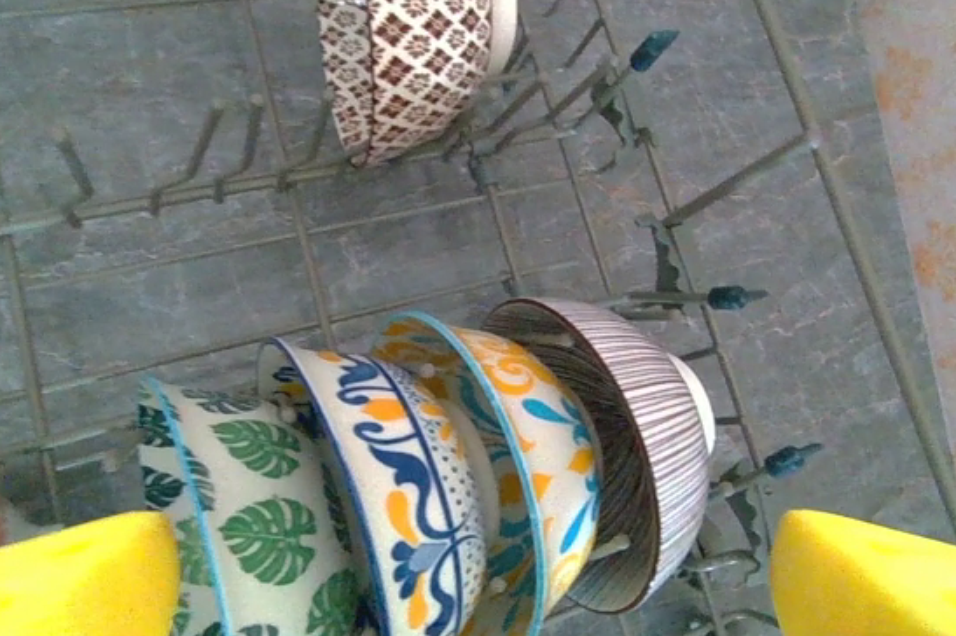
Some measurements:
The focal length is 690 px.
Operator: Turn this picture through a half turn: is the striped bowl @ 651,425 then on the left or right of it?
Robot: left
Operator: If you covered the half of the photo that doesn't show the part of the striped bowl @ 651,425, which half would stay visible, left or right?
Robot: right
